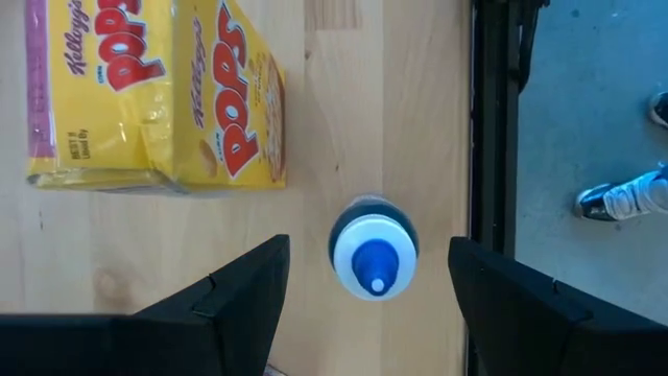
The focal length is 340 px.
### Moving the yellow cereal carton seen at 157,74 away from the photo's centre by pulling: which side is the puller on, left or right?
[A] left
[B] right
A

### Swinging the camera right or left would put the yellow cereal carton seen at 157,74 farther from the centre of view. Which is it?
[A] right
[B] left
A

